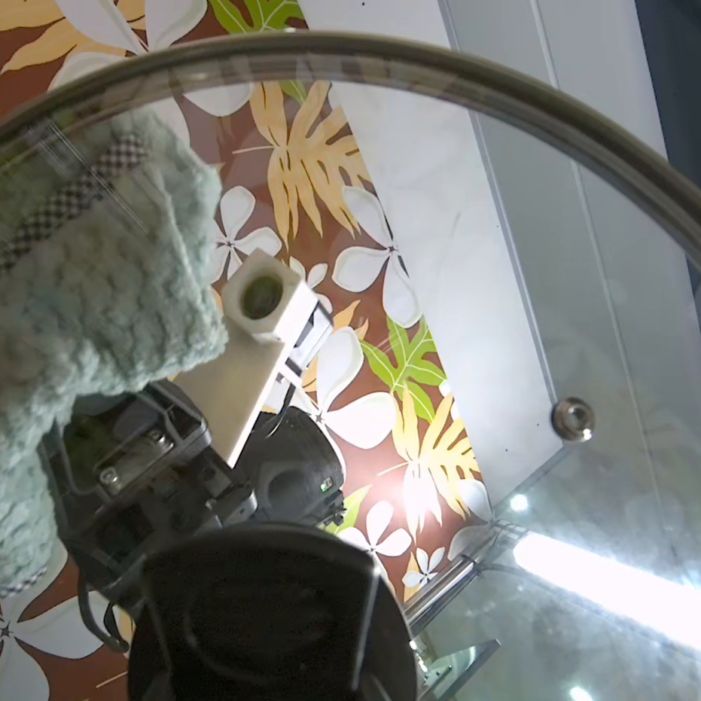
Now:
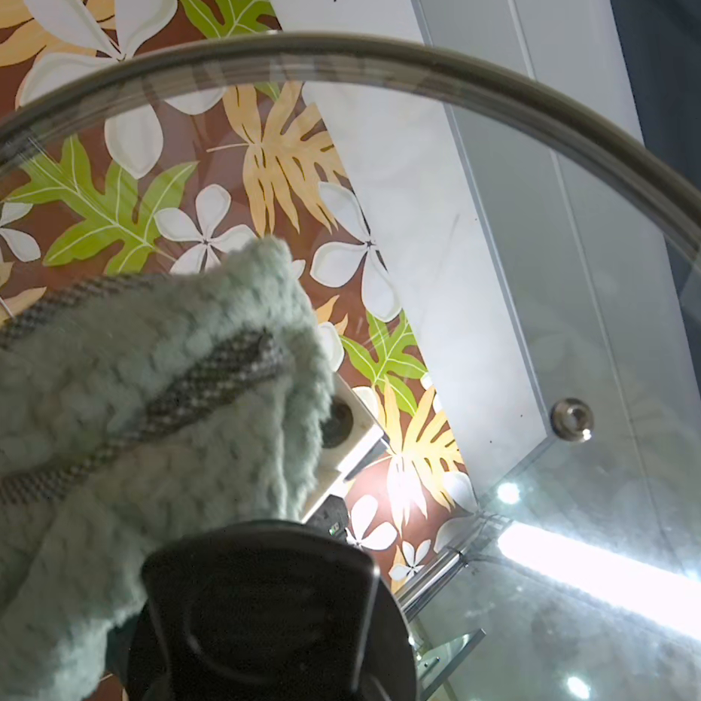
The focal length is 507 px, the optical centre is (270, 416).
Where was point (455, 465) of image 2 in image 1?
[471, 473]
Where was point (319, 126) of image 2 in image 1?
[345, 130]
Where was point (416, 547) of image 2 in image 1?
[430, 554]
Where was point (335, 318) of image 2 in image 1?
[355, 323]
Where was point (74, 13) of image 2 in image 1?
[104, 13]
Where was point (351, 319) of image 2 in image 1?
[371, 324]
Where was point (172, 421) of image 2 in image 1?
moved
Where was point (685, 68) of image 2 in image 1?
out of view
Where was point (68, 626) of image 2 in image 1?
moved
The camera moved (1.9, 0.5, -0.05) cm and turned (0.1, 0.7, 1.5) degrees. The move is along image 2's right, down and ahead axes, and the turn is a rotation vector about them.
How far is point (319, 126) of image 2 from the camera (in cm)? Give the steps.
Same point in image 1: (345, 130)
Lens distortion: small, but non-square pixels can throw off triangulation
Depth by eye: about 76.5 cm
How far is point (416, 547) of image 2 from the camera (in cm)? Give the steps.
Same point in image 1: (430, 554)
Lens distortion: small, but non-square pixels can throw off triangulation
Depth by eye: about 89.7 cm
